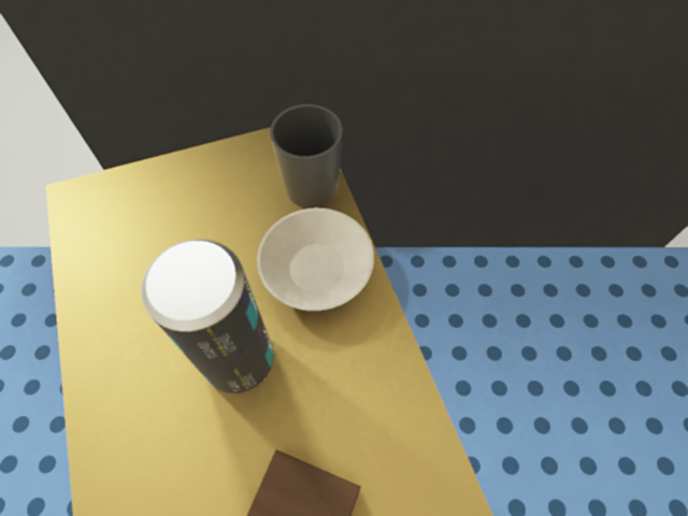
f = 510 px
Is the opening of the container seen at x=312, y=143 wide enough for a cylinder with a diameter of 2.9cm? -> yes
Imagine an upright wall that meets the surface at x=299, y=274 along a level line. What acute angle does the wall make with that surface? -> 90 deg
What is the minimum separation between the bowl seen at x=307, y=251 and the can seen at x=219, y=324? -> 2.2cm
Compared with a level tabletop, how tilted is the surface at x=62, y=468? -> 0 deg
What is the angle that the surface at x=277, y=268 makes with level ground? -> 40 deg
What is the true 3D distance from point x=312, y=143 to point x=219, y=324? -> 22.9cm
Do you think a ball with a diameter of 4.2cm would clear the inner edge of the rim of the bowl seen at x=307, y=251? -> yes
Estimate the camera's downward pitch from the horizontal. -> 61 deg
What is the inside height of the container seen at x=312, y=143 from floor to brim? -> 6.5cm
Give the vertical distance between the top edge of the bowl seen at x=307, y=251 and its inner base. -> 1.8cm
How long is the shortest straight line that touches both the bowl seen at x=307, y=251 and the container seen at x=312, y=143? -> 1.5cm
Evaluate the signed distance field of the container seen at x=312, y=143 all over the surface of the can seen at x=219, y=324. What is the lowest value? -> 11.3cm
